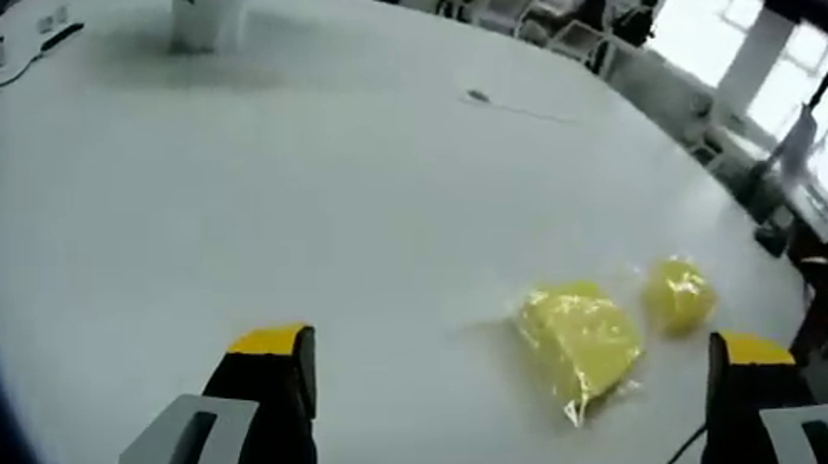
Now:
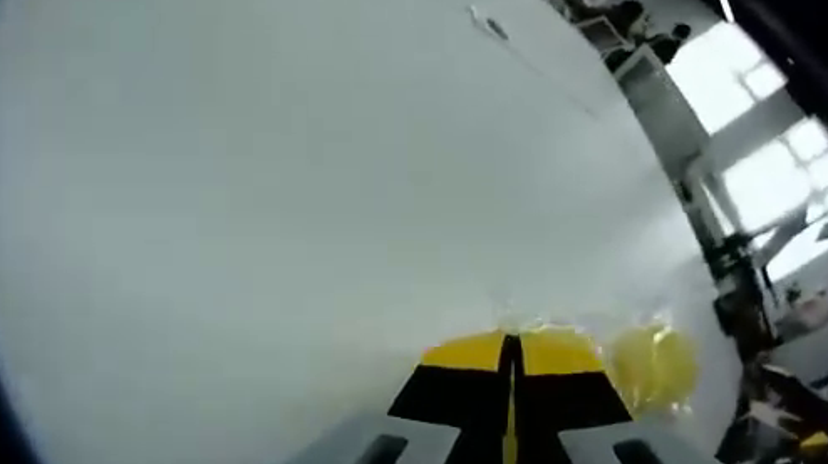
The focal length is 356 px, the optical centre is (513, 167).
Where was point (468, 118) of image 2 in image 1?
[484, 175]
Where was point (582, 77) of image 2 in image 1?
[569, 96]
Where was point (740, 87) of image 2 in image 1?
[726, 25]
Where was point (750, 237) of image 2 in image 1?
[772, 162]
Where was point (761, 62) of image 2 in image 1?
out of view
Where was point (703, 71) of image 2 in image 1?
[685, 27]
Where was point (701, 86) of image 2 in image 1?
[689, 43]
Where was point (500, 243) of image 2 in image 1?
[532, 247]
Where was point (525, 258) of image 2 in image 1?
[553, 251]
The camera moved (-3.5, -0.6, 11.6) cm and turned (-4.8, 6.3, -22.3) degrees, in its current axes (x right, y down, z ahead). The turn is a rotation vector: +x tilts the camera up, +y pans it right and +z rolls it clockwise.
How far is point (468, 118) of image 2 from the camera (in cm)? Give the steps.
Match in image 1: (484, 175)
Lens distortion: small
Corrected for the turn = (484, 175) rotated by (4.8, -6.3, 22.3) degrees = (450, 126)
Shift in x = 450 - 468 = -18 px
Pixels from centre = 450 - 513 = -63 px
Depth = (focal length · move right - pixels from centre · move ahead) / shift = (356 · (-3.5) - (-63) · 11.6) / (-18) = (-1246 - (-730.8)) / (-18) = -515.2 / (-18) = 28.6 cm
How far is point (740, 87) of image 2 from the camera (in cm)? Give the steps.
Match in image 1: (726, 25)
Lens distortion: too large to triangulate
Estimated depth ≈ 425.0 cm
